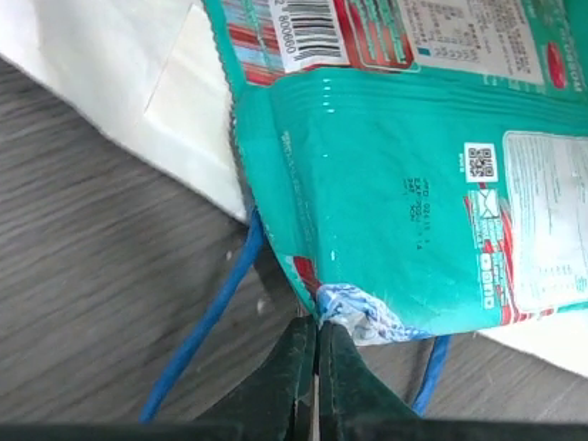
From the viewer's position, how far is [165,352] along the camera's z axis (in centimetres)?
15.1

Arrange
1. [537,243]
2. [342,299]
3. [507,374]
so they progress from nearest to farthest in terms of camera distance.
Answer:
[342,299] → [537,243] → [507,374]

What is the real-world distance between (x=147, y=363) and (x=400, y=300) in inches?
2.77

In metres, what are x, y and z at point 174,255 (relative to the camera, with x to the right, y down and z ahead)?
(-0.033, 0.010, 0.157)

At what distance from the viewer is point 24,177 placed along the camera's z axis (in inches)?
5.74

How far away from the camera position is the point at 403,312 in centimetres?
15.0

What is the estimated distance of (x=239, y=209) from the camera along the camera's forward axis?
160 mm

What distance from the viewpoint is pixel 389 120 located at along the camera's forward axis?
16.3cm

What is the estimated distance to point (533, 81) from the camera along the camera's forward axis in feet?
0.62

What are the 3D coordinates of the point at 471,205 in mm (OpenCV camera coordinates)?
(54, -4, 167)

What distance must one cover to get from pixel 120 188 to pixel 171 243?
0.02 m

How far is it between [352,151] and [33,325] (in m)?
0.09

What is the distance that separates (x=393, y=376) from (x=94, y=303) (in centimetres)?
9.4

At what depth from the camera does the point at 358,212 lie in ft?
0.50

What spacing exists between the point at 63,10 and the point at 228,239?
2.76 inches

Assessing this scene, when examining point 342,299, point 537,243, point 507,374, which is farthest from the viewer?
point 507,374

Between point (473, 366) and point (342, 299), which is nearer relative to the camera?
point (342, 299)

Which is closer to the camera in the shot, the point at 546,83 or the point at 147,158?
the point at 147,158

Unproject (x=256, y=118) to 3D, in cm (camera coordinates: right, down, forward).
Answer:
(-1.0, -2.7, 15.6)

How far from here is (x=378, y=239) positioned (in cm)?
15.3

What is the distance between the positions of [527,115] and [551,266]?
50 millimetres

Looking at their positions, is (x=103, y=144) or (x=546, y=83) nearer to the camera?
(x=103, y=144)

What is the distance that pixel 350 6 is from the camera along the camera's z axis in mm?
170
